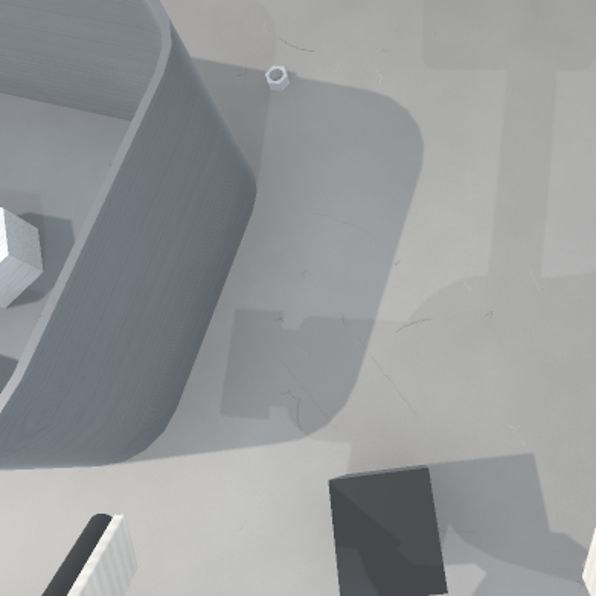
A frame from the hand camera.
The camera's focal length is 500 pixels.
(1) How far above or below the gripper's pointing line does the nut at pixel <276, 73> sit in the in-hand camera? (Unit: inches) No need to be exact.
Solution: up: 4 inches
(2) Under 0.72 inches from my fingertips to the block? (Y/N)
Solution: N
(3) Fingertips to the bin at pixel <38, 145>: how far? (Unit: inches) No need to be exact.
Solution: around 9 inches
